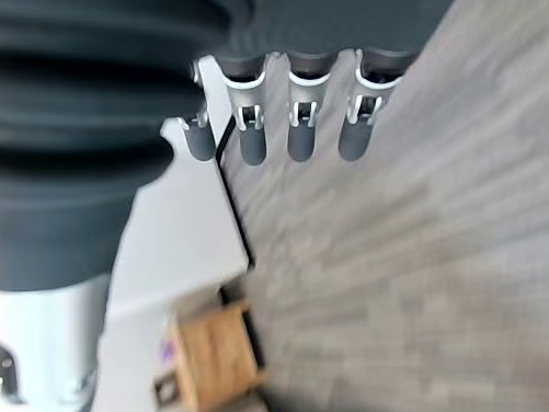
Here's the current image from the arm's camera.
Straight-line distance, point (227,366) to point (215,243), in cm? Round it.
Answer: 53 centimetres
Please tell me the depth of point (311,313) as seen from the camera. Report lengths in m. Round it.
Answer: 1.20 metres
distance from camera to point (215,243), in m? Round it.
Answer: 1.45 metres
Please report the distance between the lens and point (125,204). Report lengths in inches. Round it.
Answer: 4 inches
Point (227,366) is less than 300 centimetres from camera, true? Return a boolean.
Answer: true
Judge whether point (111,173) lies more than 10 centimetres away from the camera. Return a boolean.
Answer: false
